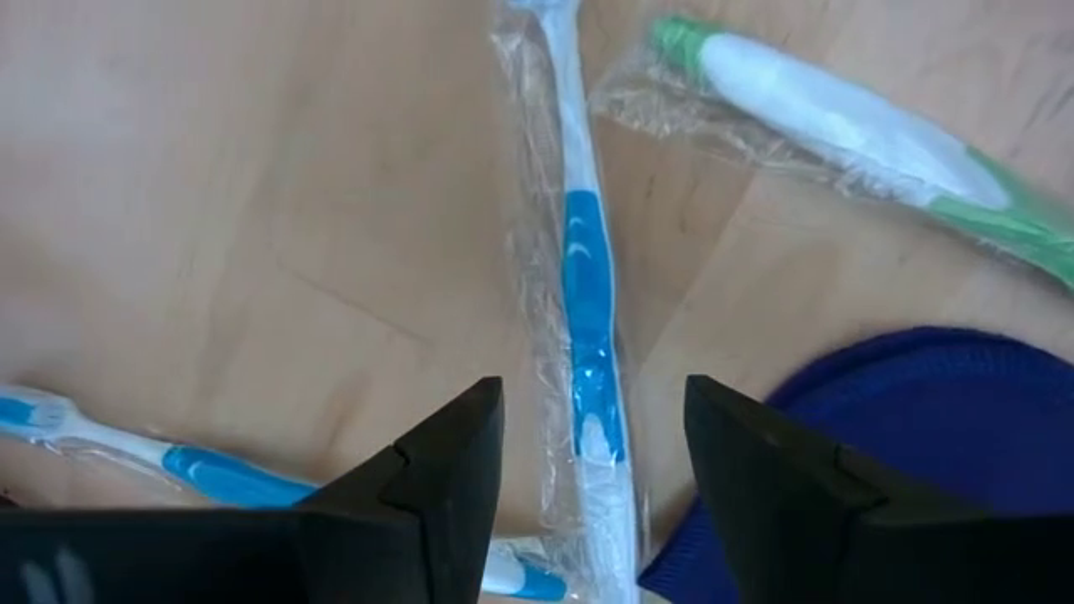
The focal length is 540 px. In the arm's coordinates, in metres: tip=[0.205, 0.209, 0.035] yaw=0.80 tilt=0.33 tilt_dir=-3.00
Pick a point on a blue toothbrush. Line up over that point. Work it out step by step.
Blue toothbrush: pixel (579, 319)
Where the gripper would land: (602, 376)
Offset right in the image ≈ -0.005 m
Offset up in the image ≈ 0.013 m
Image right, in the arm's axes = (cos(yaw), sin(yaw)) = (cos(0.80), sin(0.80)) = (0.697, 0.717)
Image up, in the arm's axes = (-sin(yaw), cos(yaw)) = (-0.717, 0.697)
Move = offset right * image right + offset up * image up = -0.005 * (0.697, 0.717) + 0.013 * (-0.717, 0.697) = (-0.013, 0.005) m
New position = tip + move = (0.205, 0.209) + (-0.013, 0.005) = (0.192, 0.214) m
Distance to move = sqrt((-0.013)^2 + 0.005^2) = 0.014 m
Lined up already (within 0.02 m)? 0.014 < 0.02, so yes
